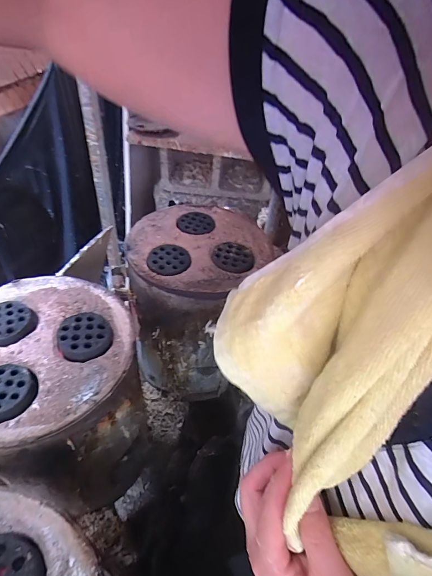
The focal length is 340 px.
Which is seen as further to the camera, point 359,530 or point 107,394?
point 107,394

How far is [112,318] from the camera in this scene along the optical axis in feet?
2.26

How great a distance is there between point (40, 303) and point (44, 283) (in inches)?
1.89

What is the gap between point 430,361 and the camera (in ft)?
0.52

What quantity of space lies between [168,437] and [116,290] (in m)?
0.47

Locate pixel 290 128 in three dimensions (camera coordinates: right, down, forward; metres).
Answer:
(0.040, -0.087, 0.201)

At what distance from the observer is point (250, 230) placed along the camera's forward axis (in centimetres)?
93.6

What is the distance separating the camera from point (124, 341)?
638mm

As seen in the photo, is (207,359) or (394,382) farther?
(207,359)

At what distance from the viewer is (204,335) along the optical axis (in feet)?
2.79

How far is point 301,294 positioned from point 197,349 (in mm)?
722

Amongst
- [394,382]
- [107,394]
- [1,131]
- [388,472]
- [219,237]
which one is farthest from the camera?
[1,131]

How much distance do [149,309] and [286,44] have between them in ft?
2.29

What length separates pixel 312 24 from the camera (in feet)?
0.55

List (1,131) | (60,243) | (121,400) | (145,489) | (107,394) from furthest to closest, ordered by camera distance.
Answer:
(60,243) → (1,131) → (145,489) → (121,400) → (107,394)

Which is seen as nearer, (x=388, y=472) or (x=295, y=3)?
(x=295, y=3)

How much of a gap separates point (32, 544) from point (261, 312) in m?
0.46

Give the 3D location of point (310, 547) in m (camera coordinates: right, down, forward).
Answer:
(0.060, 0.168, 0.215)

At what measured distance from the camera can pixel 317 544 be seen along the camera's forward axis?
0.702ft

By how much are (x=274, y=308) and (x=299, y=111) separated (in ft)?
0.34

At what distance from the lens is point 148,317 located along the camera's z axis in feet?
2.77

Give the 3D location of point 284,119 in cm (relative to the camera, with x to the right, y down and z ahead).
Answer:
(3.7, -9.1, 19.9)

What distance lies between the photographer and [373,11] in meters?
0.16
